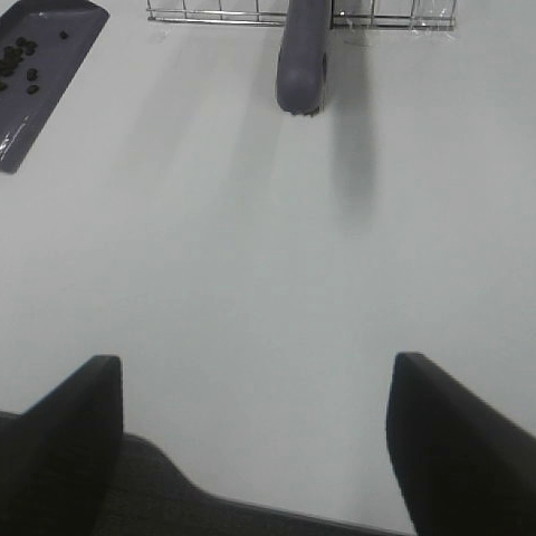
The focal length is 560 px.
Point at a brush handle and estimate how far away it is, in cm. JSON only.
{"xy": [302, 60], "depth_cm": 30.9}
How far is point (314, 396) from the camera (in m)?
0.339
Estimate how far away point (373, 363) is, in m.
0.348
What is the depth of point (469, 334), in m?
0.354
